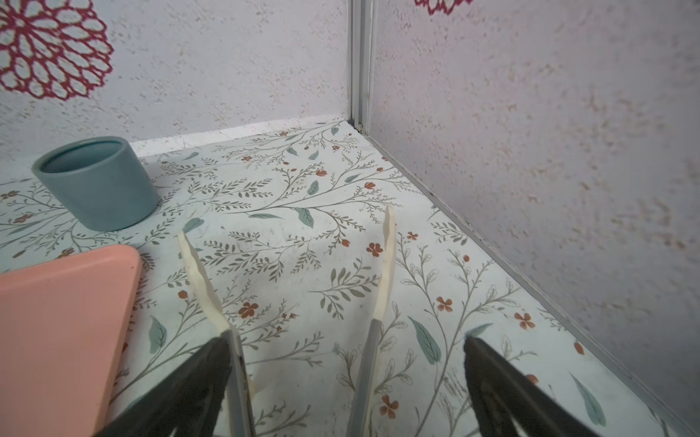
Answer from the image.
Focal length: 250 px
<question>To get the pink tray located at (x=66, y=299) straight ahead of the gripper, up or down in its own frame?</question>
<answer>It's down in the gripper's frame.</answer>
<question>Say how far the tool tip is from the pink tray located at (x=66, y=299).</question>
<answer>The gap is 267 millimeters.</answer>
